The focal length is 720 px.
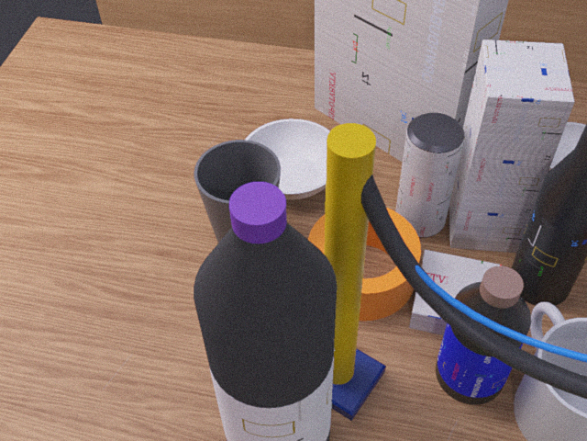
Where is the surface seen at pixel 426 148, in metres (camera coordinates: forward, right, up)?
(0.652, 0.121, 0.065)

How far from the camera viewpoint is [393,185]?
80.0 centimetres

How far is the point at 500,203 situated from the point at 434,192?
0.205ft

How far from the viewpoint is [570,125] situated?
82.5 centimetres

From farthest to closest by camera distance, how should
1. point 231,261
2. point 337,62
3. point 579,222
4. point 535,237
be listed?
1. point 337,62
2. point 535,237
3. point 579,222
4. point 231,261

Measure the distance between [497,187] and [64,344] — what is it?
17.06 inches

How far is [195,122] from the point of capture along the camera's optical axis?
871mm

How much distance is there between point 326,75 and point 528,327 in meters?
0.391

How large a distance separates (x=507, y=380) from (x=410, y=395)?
0.296 feet

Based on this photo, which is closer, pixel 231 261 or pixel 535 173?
pixel 231 261

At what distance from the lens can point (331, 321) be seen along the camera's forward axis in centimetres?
43.7

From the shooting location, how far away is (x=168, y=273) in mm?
731

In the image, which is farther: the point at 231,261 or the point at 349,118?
the point at 349,118

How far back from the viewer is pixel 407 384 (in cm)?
64.8

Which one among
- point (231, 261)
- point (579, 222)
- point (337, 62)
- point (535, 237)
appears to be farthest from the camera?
point (337, 62)

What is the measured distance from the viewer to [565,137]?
0.830 metres

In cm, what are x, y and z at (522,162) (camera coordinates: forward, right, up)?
(63.7, 20.3, 5.2)

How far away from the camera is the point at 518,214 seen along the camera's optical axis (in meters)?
0.691

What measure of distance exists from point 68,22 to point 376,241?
0.568 metres

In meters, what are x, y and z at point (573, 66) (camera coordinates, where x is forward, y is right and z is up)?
(1.102, 0.431, 0.236)

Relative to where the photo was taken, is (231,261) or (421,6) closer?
(231,261)

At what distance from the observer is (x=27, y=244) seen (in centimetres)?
75.8

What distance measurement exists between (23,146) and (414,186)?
46.8cm
